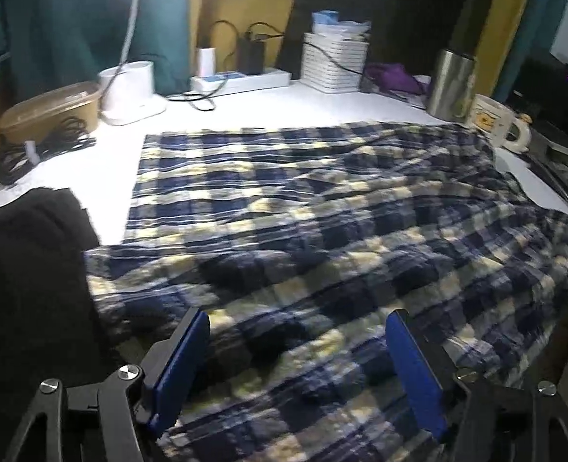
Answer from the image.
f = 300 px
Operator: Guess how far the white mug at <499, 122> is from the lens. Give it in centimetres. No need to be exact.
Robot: 45
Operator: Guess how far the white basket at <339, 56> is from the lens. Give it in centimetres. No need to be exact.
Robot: 49
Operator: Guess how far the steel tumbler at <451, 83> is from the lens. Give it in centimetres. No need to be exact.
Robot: 47
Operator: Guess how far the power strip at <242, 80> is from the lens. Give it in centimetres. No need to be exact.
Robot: 50
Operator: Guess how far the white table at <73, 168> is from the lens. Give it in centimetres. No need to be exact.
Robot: 28
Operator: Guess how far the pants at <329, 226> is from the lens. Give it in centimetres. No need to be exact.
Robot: 22
